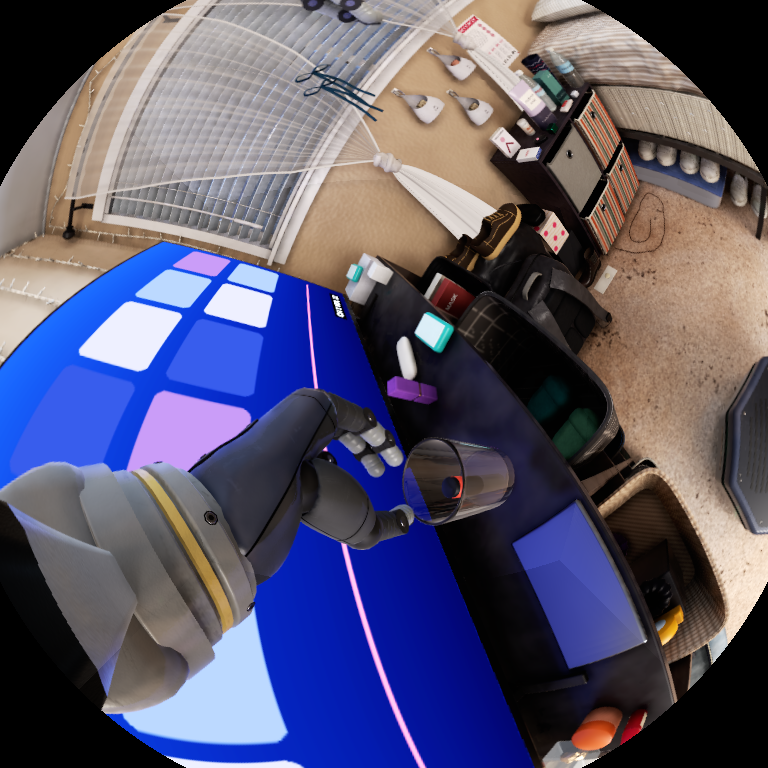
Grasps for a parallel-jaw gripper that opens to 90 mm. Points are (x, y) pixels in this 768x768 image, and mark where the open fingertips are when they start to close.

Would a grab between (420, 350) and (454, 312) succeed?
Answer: Yes

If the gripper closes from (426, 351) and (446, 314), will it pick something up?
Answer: Yes

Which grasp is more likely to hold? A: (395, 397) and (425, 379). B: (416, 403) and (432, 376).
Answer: A

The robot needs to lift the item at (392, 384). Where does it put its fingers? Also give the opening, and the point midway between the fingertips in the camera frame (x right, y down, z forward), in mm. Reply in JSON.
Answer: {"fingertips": [[403, 403], [418, 379]], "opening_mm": 41, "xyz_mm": [36, 10, 350]}

